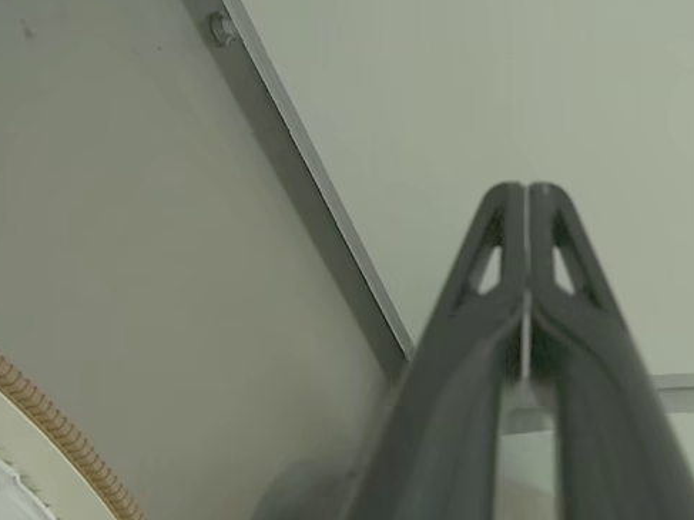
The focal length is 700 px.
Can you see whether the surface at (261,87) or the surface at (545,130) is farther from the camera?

The surface at (261,87).

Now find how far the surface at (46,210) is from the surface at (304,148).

10.9 inches.

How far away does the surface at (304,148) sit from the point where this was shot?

31.1 inches.

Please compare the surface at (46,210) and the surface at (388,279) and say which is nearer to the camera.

The surface at (46,210).

